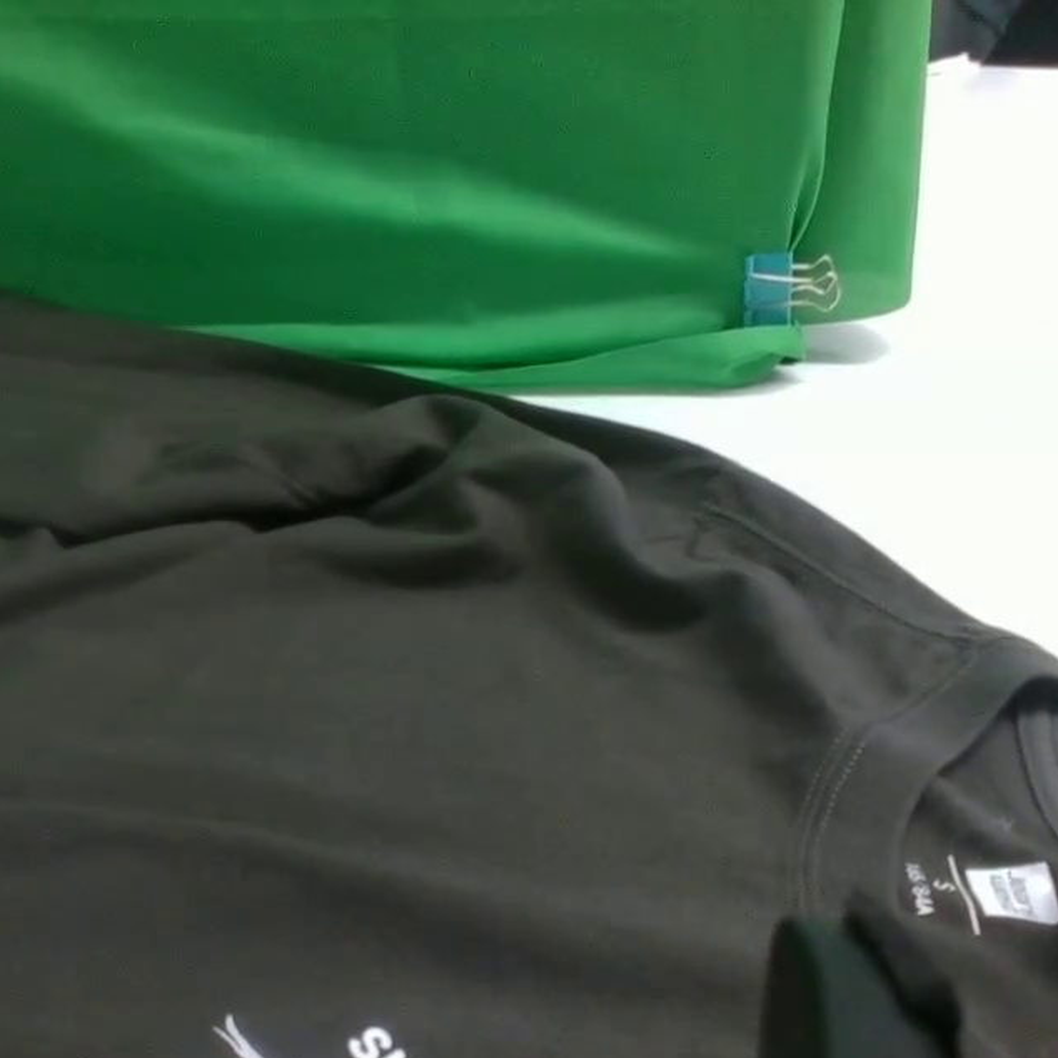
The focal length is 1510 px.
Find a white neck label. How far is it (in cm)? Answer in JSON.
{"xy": [1013, 895], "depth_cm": 36.3}
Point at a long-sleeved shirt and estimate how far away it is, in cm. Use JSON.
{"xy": [162, 666], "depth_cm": 46.0}
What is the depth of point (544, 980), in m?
0.348
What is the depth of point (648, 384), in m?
0.656
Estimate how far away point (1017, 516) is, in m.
0.536
